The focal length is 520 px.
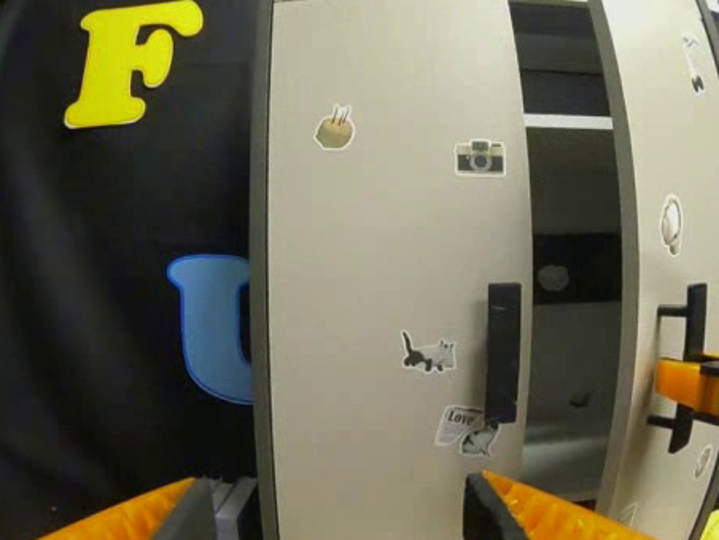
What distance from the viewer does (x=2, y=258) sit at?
85.5cm

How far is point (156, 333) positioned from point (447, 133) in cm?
70.8

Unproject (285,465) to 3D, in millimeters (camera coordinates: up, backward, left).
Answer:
(-234, -494, 75)

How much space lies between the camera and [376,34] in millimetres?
480

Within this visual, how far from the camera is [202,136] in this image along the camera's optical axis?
2.953 feet

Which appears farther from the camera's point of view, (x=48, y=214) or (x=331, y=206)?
(x=48, y=214)

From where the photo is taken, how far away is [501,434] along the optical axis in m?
0.481

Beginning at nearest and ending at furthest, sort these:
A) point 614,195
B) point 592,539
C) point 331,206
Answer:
point 592,539 < point 331,206 < point 614,195

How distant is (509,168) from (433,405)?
273 millimetres

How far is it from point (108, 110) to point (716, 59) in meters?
1.030

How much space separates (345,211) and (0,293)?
2.687ft

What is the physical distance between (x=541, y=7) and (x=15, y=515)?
4.687 ft

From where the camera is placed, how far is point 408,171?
47.8cm

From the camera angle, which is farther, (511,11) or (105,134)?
(105,134)

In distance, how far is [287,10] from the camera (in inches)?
19.06

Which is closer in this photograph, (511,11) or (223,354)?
(511,11)

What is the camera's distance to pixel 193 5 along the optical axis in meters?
0.890

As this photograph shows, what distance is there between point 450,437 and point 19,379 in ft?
2.891

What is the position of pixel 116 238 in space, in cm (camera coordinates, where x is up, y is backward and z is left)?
(6.6, -90.2, 46.8)

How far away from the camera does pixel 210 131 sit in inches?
35.41

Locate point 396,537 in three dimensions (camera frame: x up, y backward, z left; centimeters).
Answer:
(-33.9, -49.6, -4.5)

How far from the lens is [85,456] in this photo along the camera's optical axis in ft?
2.954

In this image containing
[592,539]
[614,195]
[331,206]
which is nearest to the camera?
[592,539]
